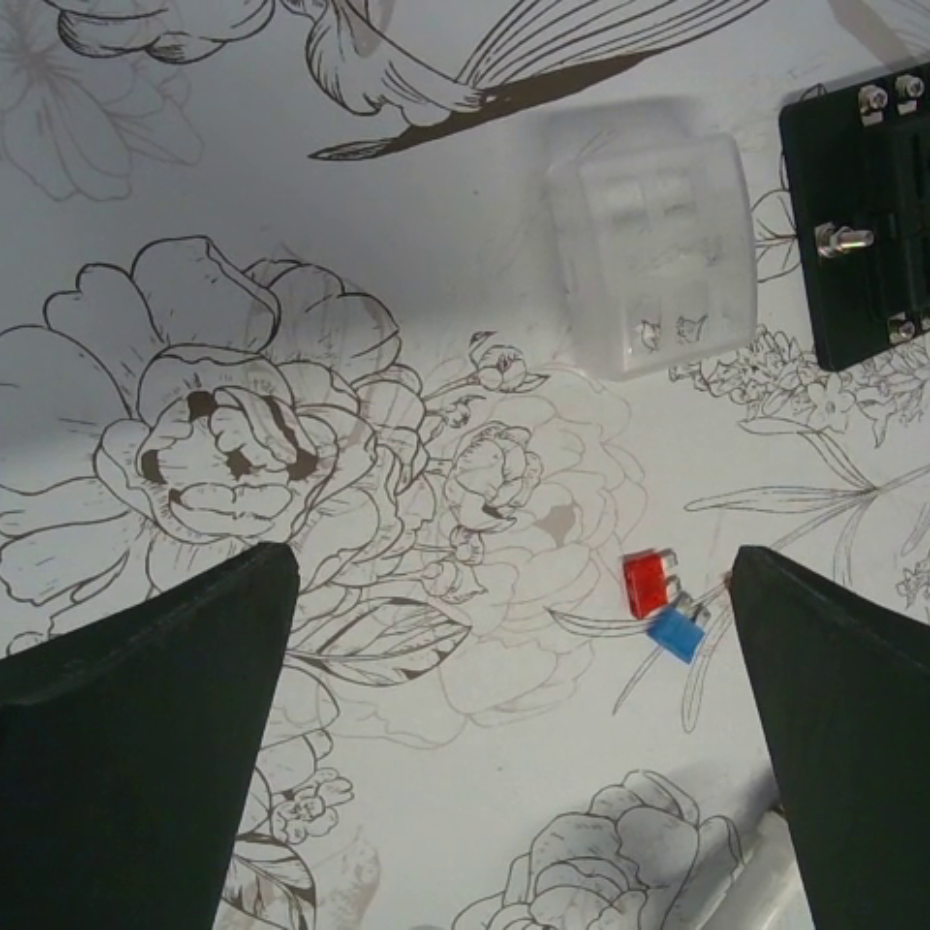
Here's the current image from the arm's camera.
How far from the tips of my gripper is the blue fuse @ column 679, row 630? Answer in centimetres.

12.4 centimeters.

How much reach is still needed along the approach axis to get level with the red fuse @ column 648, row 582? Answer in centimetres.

4.5 centimeters.

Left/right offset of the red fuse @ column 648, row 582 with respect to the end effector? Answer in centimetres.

Right by 4.8 centimeters.

